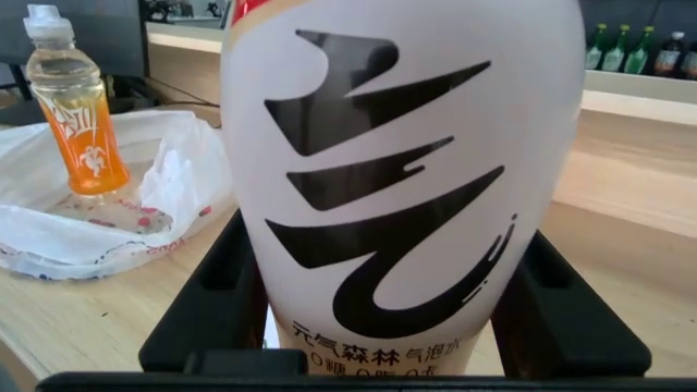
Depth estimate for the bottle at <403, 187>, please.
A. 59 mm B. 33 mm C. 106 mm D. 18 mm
A

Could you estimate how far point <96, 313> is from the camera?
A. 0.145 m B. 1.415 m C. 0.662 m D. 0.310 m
D

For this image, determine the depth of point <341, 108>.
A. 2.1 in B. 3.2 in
A

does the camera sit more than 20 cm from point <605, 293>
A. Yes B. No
A

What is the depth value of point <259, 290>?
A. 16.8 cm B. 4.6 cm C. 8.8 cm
C

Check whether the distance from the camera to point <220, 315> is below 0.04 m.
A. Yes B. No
B

